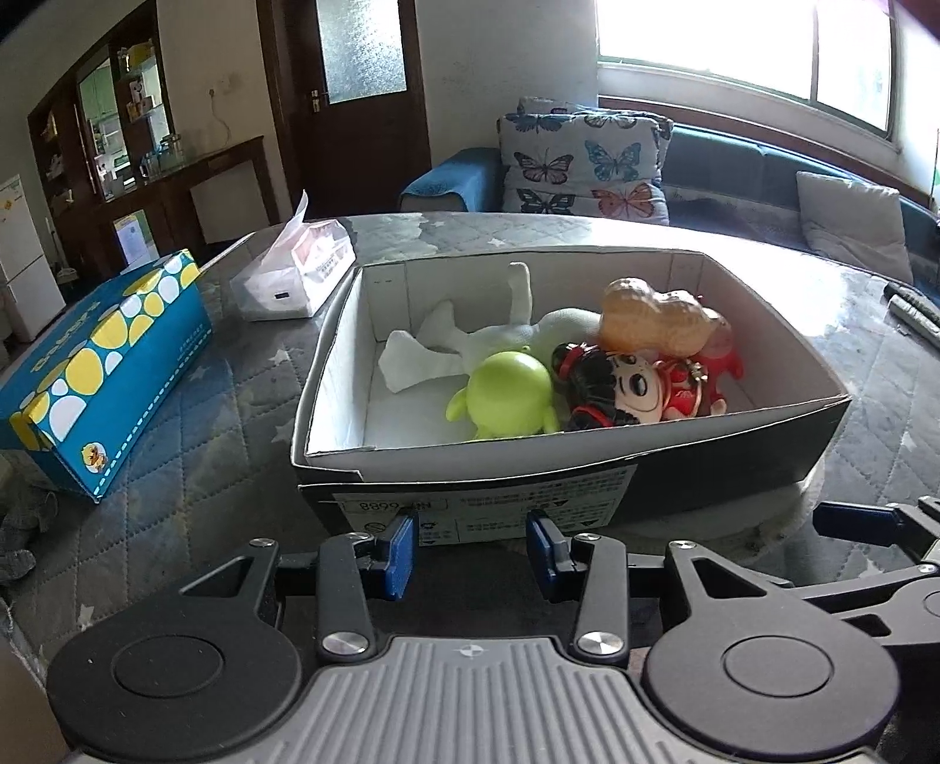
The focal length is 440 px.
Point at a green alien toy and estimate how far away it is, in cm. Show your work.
Location: (512, 400)
Endpoints: (451, 399), (553, 390)
Apparent size = sqrt((553 - 451)^2 + (399 - 390)^2) = 102 px
Physical size ≈ 5.6 cm
Depth = focal length * physical size / apparent size = 440 * 5.6 / 102 = 24.2 cm
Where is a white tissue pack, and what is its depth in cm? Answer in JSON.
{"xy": [294, 271], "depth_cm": 35.5}
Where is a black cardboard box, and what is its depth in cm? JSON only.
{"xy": [735, 447], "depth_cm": 16.8}
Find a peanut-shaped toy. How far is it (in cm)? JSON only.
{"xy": [658, 321], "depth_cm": 22.4}
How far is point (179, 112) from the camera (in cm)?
172.3
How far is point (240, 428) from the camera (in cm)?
28.3
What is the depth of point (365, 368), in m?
0.288
